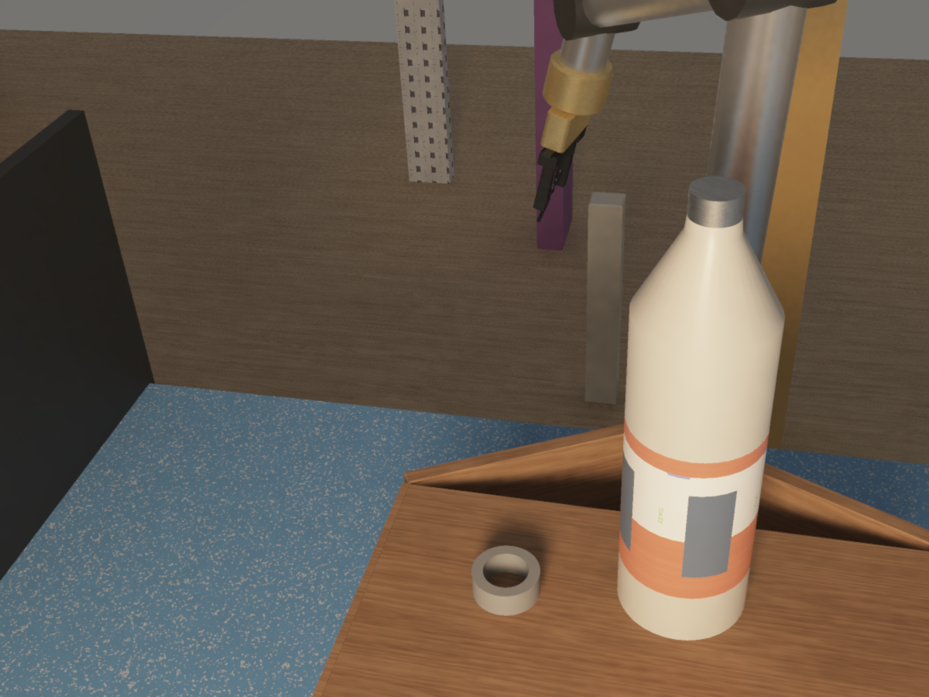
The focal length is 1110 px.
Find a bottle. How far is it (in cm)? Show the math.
Pixel: (697, 421)
Edges: (625, 397), (770, 417)
Apparent span = √((770 - 625)² + (417 - 397)²) = 146 px
Physical span ≈ 8.5 cm
Distance = focal length · physical span / apparent span = 1110 · 8.5 / 146 = 64.6 cm
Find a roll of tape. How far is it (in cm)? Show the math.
Pixel: (509, 595)
Edges: (505, 546), (505, 615)
Apparent span = 615 - 546 = 69 px
Physical span ≈ 5.0 cm
Distance = focal length · physical span / apparent span = 1110 · 5.0 / 69 = 80.4 cm
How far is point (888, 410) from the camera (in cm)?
281.8
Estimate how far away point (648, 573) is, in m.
0.718
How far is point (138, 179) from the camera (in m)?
4.137
